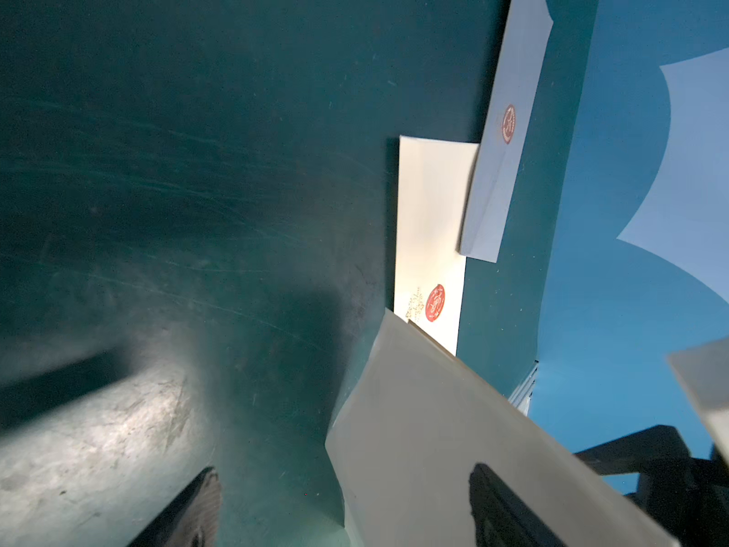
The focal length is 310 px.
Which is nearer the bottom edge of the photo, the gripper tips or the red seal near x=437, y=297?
The gripper tips are nearer the bottom of the photo than the red seal near x=437, y=297.
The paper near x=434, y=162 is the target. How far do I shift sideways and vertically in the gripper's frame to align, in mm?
The in-plane displacement from the gripper axis to the paper near x=434, y=162 amounts to 61 mm to the right and 67 mm up.
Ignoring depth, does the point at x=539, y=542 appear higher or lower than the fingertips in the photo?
In the photo, the point at x=539, y=542 appears lower than the fingertips.
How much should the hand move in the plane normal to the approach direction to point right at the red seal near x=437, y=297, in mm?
The gripper should go 77 mm to the right and 32 mm down.
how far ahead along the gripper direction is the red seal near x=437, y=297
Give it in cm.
The red seal near x=437, y=297 is 16.5 cm ahead.
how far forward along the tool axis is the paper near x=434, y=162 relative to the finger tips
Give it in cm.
16.3 cm ahead.
